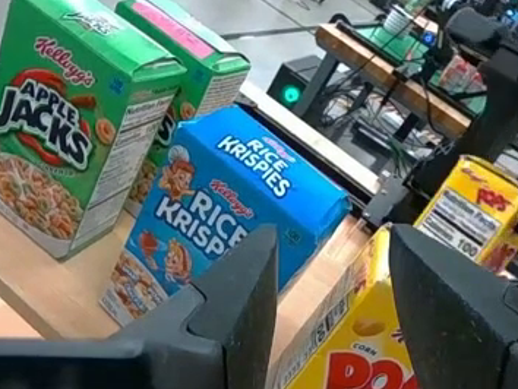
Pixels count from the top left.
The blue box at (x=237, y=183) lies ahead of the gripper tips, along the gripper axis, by 8.0 cm.
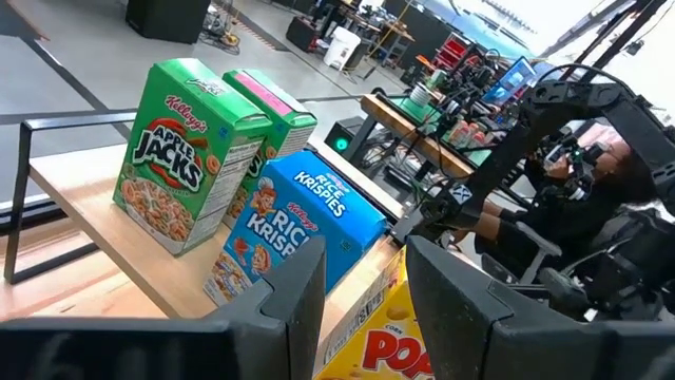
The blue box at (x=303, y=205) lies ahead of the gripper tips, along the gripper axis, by 8.2 cm.
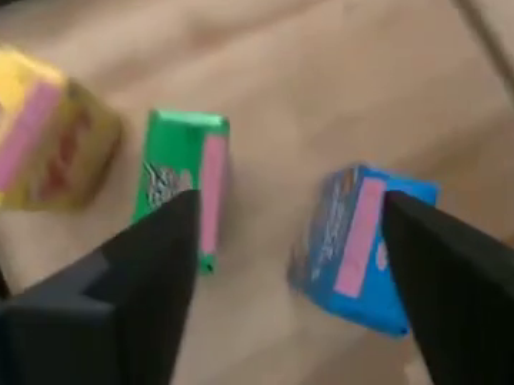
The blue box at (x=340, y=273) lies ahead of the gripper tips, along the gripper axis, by 7.6 cm.
